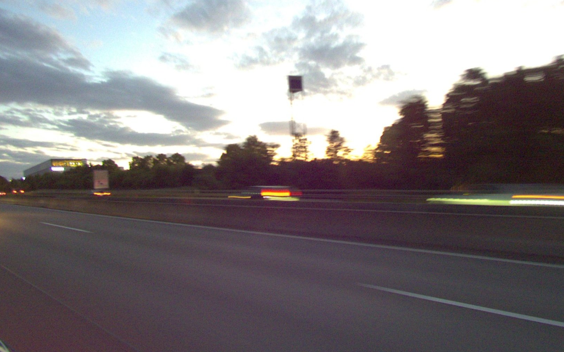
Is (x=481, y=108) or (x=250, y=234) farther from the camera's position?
(x=481, y=108)

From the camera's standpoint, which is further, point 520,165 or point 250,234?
point 520,165

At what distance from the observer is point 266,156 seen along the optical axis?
6236 cm

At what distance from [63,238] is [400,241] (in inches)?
412

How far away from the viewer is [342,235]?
1017 centimetres

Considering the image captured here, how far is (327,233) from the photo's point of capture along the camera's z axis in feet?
34.7

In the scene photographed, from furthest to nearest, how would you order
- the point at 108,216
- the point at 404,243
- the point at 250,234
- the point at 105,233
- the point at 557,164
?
the point at 557,164 → the point at 108,216 → the point at 105,233 → the point at 250,234 → the point at 404,243

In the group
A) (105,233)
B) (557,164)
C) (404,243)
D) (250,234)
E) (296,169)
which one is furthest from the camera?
(296,169)

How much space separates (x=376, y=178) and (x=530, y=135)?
14.5m

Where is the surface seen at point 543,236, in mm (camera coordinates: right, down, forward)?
(5443, 1227, 7115)

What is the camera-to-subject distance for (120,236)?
1174cm

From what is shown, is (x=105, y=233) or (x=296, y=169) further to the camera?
(x=296, y=169)

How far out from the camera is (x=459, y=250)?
7.99 meters

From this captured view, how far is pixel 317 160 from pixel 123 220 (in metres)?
44.3

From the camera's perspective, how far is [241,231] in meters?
12.8

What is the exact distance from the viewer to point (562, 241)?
6.89 metres

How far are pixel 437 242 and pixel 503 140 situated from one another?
2573cm

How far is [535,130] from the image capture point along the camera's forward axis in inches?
1106

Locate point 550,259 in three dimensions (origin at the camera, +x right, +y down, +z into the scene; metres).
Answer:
(5.38, 1.63, 6.83)

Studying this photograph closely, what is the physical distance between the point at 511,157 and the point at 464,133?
4248 millimetres

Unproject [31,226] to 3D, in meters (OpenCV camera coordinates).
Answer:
(-11.57, 2.27, 16.17)

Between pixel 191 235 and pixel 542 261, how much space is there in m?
9.50

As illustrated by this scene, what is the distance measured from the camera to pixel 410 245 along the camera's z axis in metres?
8.76
